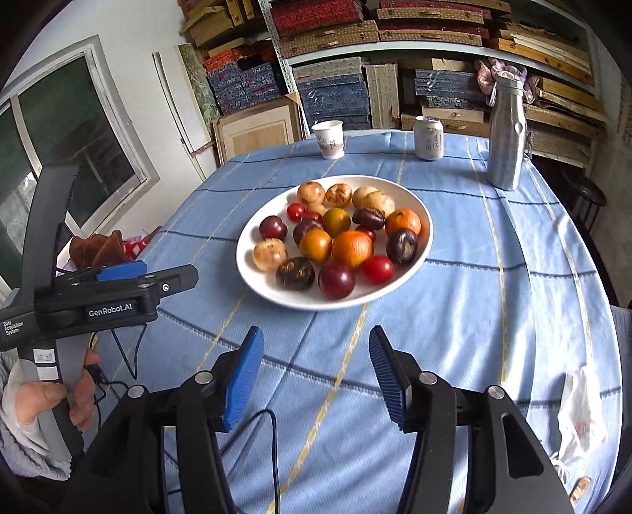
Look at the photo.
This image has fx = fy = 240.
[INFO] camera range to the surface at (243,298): 30.4 centimetres
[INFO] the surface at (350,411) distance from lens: 18.6 centimetres
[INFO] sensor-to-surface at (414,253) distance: 25.0 centimetres
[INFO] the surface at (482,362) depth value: 17.8 centimetres
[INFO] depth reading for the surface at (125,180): 102.0 centimetres
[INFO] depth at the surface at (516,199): 30.7 centimetres
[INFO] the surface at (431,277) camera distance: 25.8 centimetres
